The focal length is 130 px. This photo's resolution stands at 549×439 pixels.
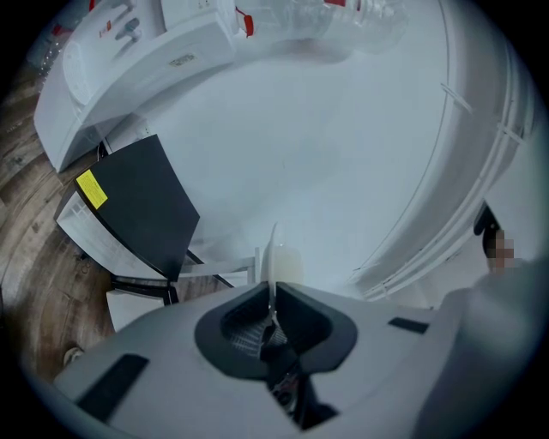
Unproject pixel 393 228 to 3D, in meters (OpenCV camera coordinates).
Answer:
(1.334, 0.116, 1.157)

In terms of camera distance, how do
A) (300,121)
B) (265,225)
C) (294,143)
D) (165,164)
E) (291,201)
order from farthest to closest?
(265,225)
(291,201)
(294,143)
(300,121)
(165,164)

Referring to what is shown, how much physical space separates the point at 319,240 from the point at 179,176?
1080mm

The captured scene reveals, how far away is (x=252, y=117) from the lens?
41.6 cm

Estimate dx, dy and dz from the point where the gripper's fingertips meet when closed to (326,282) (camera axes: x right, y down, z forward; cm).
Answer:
(96.2, 115.6, 208.3)

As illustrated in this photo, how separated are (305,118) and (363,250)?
5.260 ft

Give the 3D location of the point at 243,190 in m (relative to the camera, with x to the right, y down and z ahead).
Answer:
(-0.160, -0.140, 0.639)

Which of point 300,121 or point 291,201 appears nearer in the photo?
point 300,121

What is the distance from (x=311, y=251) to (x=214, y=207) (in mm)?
947

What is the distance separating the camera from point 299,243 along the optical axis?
106.2 centimetres

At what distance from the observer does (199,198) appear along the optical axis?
2.052 feet

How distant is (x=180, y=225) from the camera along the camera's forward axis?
17.25 inches

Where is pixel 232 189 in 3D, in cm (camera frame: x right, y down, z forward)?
(-21.0, -14.3, 62.7)

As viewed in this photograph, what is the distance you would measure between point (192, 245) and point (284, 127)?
978mm

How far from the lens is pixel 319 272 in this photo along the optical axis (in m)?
1.674

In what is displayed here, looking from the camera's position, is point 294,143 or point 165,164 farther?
point 294,143

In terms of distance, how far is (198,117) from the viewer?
14.80 inches

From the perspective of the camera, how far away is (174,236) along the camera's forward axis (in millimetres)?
397

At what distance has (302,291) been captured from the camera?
85 millimetres

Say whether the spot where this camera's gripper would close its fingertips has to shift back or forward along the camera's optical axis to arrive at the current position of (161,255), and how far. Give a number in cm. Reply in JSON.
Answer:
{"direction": "forward", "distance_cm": 21.2}

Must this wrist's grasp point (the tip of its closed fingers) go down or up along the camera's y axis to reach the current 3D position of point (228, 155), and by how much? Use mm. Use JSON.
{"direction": "up", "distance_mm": 322}

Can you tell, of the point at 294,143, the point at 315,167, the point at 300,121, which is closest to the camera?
the point at 300,121

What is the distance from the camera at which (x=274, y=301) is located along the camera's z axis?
3.94 inches

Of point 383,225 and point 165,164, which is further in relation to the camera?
point 383,225

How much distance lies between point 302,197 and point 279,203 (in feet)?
0.447

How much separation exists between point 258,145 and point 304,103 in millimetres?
247

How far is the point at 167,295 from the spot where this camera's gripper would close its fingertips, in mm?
443
